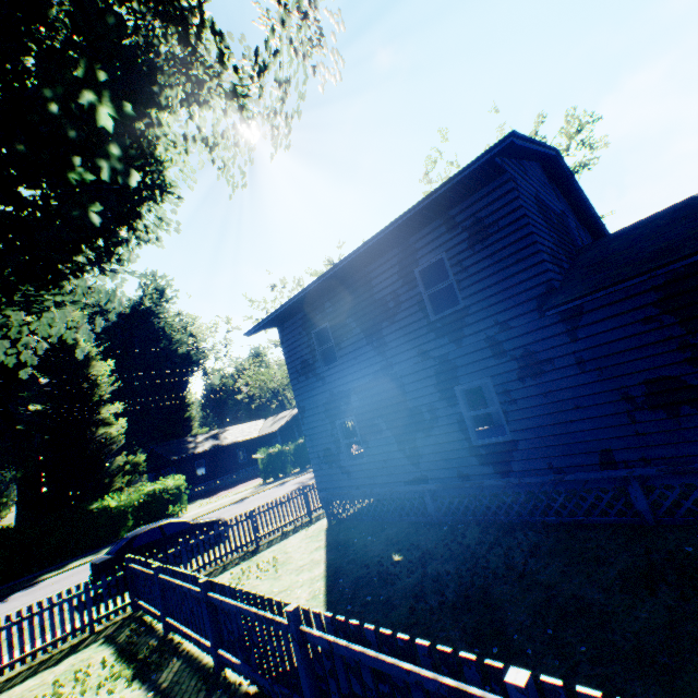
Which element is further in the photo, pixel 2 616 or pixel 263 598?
pixel 2 616

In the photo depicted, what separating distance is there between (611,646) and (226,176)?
13.8 meters

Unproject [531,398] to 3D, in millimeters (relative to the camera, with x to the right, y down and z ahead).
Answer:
(4241, 1152, 8102)

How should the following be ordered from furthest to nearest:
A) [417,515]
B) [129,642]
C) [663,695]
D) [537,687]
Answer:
[417,515] > [129,642] > [537,687] > [663,695]

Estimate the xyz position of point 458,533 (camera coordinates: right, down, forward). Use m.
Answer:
(2.79, 4.71, 8.90)

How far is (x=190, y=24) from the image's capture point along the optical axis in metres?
9.39

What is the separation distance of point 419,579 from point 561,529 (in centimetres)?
330

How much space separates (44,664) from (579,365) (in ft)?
46.2

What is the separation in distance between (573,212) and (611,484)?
451 inches

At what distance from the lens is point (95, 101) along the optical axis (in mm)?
5254

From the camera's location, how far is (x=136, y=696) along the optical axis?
6047 mm

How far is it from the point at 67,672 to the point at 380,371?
10.2 meters

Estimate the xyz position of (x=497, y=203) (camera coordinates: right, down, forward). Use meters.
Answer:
(3.57, -3.49, 8.37)

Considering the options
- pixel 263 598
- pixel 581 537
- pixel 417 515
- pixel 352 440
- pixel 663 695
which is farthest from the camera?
pixel 352 440

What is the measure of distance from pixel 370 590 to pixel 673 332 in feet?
25.4

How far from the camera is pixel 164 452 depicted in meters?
38.2

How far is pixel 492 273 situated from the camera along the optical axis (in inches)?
337

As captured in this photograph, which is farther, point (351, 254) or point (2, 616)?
point (2, 616)

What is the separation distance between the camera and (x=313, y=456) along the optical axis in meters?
13.8

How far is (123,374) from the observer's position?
46969mm

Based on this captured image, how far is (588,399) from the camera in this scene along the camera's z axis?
734 cm

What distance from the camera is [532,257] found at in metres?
7.91

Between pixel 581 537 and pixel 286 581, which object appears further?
pixel 286 581
